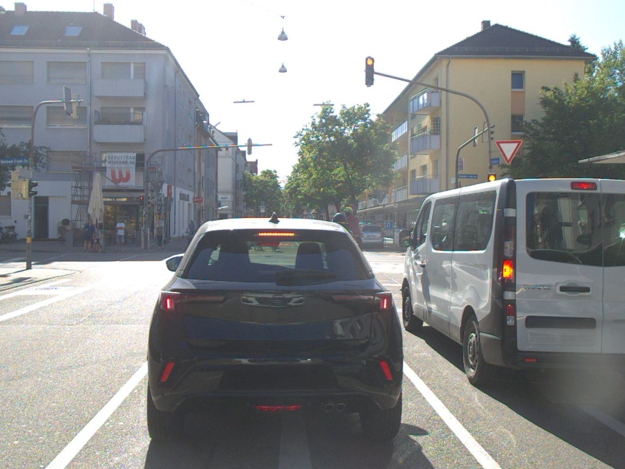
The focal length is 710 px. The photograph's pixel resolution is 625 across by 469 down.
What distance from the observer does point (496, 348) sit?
654 cm

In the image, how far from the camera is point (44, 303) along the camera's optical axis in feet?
43.4

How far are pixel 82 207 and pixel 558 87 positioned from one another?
30.6 metres

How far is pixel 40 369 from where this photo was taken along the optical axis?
750 centimetres

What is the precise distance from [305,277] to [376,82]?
18139 mm

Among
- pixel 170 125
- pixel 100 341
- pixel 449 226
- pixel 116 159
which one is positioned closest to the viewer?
pixel 449 226

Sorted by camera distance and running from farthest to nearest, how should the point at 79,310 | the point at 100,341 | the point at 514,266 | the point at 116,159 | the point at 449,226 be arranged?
1. the point at 116,159
2. the point at 79,310
3. the point at 100,341
4. the point at 449,226
5. the point at 514,266

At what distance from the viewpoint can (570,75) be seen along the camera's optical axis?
4757 centimetres

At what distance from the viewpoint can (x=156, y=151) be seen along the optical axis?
46.4m

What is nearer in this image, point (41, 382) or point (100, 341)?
point (41, 382)

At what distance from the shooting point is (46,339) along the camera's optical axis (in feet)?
30.5

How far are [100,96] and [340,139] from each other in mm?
18425

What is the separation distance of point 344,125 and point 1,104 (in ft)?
85.2

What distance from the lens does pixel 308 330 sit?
14.9ft

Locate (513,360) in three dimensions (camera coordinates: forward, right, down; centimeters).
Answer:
(632, 177, 106)

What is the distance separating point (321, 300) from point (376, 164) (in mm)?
49536

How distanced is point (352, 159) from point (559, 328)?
154ft

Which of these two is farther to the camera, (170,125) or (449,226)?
(170,125)

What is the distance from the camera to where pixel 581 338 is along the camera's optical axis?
6.28 metres

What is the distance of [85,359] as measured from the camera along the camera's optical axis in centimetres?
794

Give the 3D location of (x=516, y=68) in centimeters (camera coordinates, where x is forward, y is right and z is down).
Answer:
(4742, 1361, -1055)

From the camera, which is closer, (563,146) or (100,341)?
(100,341)

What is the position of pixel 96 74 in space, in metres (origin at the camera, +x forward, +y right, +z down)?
(46.17, -14.26, -10.06)
